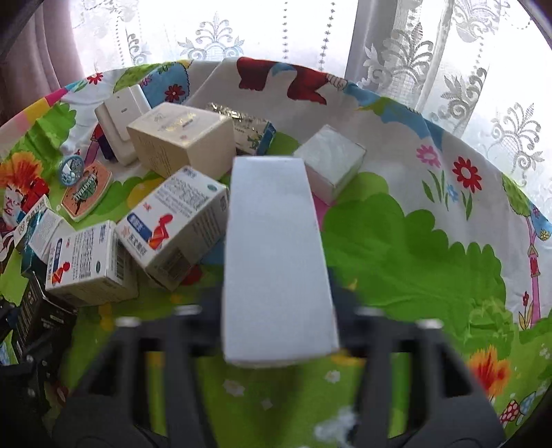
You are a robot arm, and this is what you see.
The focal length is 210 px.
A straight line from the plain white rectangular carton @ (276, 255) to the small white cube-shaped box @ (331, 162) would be nine centimetres long.
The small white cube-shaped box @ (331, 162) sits fourteen centimetres from the camera.
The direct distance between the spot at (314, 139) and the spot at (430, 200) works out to eleven centimetres.
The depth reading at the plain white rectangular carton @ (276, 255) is eight centimetres.
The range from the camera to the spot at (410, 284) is thirteen centimetres.
